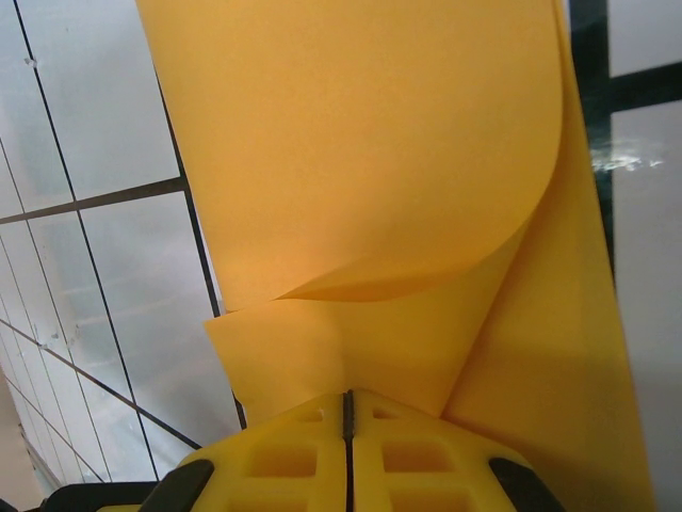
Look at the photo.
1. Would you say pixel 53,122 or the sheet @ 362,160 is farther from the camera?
Pixel 53,122
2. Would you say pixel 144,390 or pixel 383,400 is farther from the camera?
Pixel 144,390
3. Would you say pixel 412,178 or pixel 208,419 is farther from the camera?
Pixel 208,419
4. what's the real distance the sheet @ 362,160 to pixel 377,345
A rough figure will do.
4cm
